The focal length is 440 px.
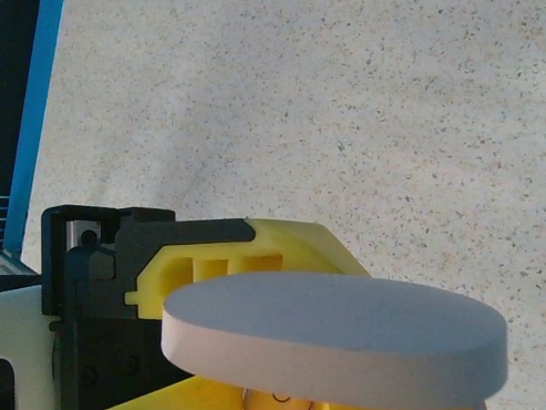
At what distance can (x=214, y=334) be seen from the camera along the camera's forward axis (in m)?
0.064

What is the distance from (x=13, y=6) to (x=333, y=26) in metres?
0.498

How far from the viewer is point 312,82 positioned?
1.286 ft

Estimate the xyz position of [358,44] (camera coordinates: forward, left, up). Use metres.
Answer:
(0.370, -0.072, 0.134)

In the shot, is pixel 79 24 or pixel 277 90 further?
pixel 79 24

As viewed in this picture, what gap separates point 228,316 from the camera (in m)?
0.069

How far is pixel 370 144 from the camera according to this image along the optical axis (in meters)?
0.362

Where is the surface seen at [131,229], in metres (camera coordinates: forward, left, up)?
(0.115, 0.038, -0.007)

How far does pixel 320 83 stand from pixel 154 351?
12.00 inches

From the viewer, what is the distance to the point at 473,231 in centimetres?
31.8

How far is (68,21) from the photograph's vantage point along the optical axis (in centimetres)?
59.0

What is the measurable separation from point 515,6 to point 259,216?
261 mm

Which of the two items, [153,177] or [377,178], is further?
[153,177]

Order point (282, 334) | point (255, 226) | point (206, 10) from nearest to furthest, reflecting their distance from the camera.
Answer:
1. point (282, 334)
2. point (255, 226)
3. point (206, 10)

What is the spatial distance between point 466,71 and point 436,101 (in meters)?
0.029

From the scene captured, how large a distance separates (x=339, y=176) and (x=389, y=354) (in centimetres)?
32.7

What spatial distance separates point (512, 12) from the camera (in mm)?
309

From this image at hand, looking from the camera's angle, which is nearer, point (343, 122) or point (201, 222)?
point (201, 222)

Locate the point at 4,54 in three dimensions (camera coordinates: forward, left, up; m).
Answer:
(0.628, 0.386, 0.216)

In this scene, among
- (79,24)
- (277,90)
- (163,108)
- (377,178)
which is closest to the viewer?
(377,178)

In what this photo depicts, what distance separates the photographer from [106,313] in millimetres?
118

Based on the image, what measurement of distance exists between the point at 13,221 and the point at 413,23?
2.100ft

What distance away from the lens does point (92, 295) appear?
120mm
